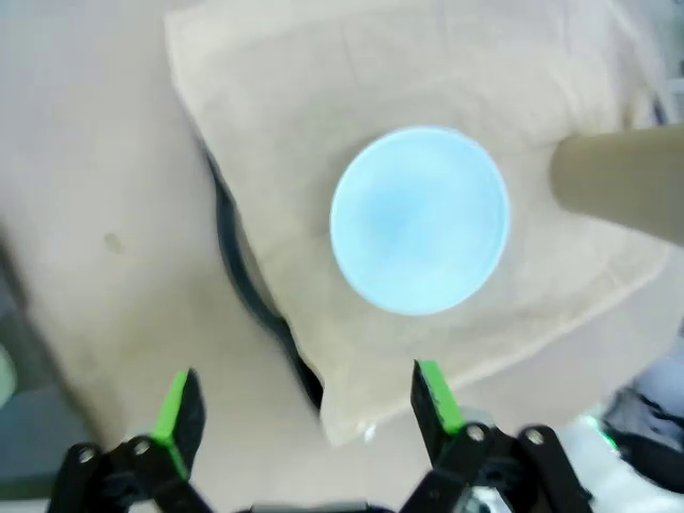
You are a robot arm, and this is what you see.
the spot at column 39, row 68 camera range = 0.21 metres
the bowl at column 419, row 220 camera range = 0.22 metres
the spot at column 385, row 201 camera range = 0.22 metres
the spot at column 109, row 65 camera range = 0.22 metres
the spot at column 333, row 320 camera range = 0.28 metres
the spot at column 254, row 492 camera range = 0.33 metres
